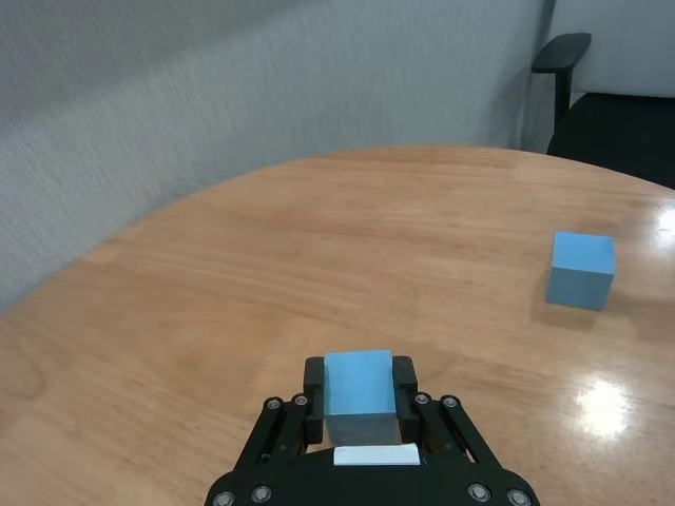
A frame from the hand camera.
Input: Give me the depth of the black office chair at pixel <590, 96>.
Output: about 1079 mm
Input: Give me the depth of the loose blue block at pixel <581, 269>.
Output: about 218 mm
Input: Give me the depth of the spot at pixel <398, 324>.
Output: about 252 mm
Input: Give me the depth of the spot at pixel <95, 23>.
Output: about 336 mm
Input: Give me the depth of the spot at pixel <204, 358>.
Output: about 262 mm
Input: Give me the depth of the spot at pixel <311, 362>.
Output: about 174 mm
